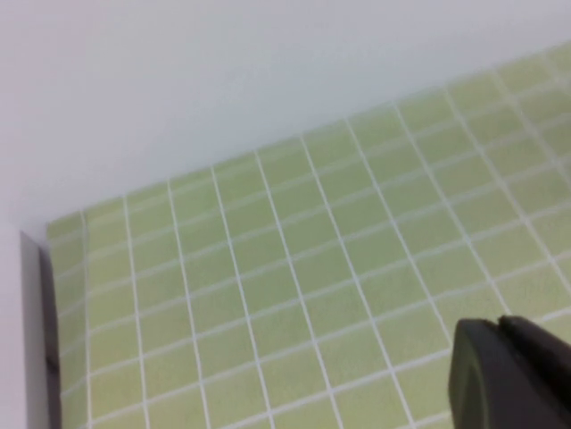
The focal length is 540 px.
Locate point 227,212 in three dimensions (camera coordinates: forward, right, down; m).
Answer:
(0.564, -0.063, -0.008)

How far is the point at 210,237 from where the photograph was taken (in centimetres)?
55.0

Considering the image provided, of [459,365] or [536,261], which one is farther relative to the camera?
[536,261]

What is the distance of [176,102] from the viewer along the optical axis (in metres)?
0.529

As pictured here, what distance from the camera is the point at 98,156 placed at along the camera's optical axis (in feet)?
1.821

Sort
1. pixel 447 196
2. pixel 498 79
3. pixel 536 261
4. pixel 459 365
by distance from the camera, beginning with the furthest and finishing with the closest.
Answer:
1. pixel 498 79
2. pixel 447 196
3. pixel 536 261
4. pixel 459 365

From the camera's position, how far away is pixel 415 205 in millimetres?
511

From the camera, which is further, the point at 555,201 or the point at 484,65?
the point at 484,65

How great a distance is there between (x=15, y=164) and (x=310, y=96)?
30.0cm

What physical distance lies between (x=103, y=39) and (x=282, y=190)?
218mm

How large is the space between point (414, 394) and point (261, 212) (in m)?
0.234

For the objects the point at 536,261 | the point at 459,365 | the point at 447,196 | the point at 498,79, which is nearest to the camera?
the point at 459,365

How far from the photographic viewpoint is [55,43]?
0.452m

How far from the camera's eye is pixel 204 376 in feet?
1.512

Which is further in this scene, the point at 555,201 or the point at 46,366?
the point at 46,366

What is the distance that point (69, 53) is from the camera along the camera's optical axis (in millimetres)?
462

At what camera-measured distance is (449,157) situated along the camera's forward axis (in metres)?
0.534

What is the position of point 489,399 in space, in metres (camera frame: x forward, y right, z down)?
(0.083, 0.031, 0.027)

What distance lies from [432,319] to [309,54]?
0.273 m

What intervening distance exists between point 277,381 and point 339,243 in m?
0.139

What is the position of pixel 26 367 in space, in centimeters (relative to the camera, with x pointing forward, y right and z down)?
(51.0, -24.3, 13.8)

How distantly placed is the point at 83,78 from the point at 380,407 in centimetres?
37.3

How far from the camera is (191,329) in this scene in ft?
1.614
